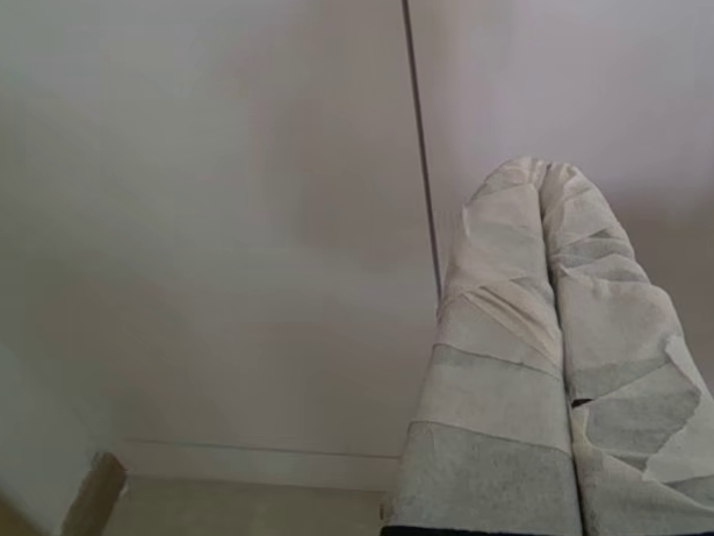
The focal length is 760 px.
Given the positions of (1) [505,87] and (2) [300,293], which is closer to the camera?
(1) [505,87]

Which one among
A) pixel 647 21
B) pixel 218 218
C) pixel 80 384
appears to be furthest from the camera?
pixel 80 384

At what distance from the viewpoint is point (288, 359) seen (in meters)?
0.821

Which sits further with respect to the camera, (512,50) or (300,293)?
(300,293)

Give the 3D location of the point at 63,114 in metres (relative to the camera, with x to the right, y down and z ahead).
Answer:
(-0.214, -0.115, 0.590)

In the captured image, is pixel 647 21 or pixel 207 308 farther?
pixel 207 308

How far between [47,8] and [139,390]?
50.3 centimetres

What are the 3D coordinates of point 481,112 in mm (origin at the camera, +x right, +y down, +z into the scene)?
(89, -110, 524)

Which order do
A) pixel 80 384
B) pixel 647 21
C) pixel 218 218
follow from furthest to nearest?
1. pixel 80 384
2. pixel 218 218
3. pixel 647 21

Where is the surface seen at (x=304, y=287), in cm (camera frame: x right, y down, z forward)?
(-4.5, 1.7, 71.7)

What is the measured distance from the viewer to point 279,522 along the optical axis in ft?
3.509

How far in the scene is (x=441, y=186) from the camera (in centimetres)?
58.7

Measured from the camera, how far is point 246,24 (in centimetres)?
50.2

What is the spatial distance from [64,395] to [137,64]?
52.7 cm

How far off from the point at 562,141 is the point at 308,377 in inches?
16.73

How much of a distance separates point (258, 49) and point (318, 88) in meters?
0.048

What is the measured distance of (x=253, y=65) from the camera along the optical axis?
1.726ft

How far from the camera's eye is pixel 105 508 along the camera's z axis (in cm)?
108.1

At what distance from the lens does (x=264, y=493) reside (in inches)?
43.10

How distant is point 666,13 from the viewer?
439mm

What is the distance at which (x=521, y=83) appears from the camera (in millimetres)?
500

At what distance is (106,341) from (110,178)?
0.257 m

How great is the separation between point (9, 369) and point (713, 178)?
0.736 metres
